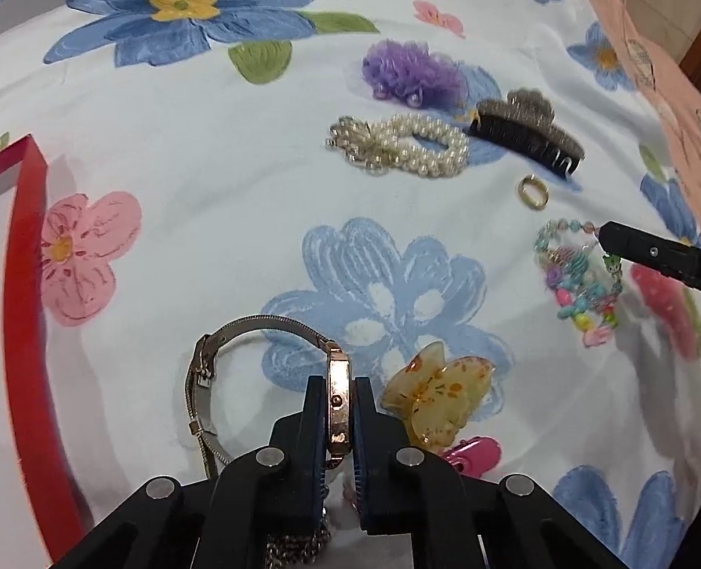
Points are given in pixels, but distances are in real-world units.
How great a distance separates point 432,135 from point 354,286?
12.7 cm

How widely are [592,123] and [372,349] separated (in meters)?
0.429

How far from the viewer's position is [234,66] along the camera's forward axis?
214 mm

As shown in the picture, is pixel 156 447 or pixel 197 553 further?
pixel 156 447

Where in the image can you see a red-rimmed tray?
[26, 287]

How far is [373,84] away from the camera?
0.241 meters

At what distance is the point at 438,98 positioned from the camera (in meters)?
0.241

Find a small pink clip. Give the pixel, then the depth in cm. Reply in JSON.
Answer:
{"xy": [473, 455], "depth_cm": 11.7}

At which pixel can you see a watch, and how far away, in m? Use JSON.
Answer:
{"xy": [339, 409], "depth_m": 0.106}

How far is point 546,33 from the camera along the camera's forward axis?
0.387 meters

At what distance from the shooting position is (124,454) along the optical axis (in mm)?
102

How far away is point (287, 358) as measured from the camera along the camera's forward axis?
0.442 ft

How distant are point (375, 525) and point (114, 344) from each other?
12.0cm

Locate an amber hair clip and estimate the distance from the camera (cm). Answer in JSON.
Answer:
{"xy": [432, 397], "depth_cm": 11.9}

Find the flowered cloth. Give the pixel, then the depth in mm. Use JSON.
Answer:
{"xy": [215, 160], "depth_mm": 172}

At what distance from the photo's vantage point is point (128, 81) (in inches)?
7.41

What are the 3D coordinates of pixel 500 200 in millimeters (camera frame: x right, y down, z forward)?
(93, -52, 203)

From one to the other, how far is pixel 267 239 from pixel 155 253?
52 mm

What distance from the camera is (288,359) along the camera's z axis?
0.135m

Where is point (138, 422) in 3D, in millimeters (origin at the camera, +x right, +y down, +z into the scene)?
(-80, 52, 110)

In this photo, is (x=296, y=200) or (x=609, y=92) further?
(x=609, y=92)

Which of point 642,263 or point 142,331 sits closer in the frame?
point 142,331
